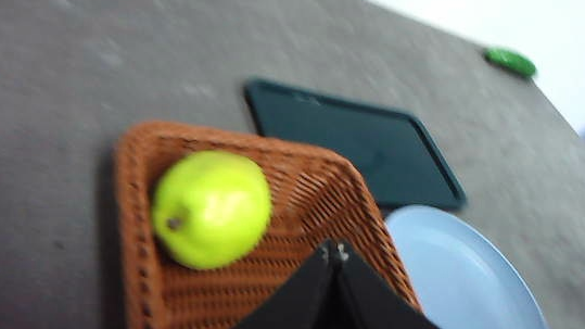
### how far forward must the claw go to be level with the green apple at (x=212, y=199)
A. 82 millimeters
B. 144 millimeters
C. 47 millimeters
B

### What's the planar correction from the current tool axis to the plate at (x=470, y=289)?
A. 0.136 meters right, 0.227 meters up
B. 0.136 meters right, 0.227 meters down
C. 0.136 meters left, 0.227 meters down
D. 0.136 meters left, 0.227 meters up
B

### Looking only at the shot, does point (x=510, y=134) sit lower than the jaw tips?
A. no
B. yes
A

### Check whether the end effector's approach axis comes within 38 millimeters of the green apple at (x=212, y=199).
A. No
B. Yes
A

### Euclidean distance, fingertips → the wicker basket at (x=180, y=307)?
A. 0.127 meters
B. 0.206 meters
B

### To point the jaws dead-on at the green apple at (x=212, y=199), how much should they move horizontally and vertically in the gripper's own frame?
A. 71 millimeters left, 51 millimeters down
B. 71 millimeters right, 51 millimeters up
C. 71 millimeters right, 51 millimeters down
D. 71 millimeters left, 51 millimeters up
A

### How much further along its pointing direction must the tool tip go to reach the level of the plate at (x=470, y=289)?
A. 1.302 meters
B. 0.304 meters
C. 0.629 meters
B

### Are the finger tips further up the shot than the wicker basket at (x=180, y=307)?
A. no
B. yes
B

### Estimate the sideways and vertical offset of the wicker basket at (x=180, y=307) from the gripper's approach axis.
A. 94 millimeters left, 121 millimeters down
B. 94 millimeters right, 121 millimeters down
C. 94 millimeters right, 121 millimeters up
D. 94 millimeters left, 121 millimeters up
A

